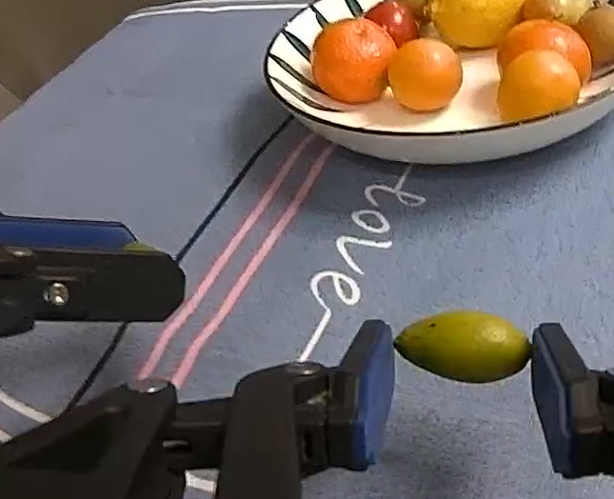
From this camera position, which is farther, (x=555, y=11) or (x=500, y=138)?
(x=555, y=11)

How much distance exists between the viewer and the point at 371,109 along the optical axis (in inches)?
12.47

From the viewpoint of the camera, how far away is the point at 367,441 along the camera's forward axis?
0.102 meters

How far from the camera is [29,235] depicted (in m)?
0.202

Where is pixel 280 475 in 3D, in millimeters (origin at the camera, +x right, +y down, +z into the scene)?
(-4, 24, 74)

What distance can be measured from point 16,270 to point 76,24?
0.632 meters

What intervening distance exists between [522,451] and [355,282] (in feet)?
0.294

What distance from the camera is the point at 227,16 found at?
0.453m

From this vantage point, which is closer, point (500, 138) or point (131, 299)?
point (131, 299)

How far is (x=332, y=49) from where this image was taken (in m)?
0.308

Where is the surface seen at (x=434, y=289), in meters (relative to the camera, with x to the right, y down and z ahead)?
(0.043, 0.014, 0.235)

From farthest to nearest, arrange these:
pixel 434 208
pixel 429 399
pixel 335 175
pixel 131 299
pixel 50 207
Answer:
pixel 50 207
pixel 335 175
pixel 434 208
pixel 429 399
pixel 131 299

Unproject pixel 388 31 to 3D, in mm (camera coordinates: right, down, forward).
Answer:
(38, -105, 330)

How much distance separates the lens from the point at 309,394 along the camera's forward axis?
0.107 meters

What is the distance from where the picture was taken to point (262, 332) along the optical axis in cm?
24.0

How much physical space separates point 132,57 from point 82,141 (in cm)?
9.7

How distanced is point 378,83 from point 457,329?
0.626 ft

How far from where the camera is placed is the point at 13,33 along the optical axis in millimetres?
776

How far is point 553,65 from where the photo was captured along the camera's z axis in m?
0.247

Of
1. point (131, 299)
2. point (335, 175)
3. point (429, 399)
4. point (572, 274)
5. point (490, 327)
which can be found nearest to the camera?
point (490, 327)

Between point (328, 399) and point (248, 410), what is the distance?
0.75 inches

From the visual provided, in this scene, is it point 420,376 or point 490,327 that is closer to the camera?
point 490,327

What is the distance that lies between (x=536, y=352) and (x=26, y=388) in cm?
19.4
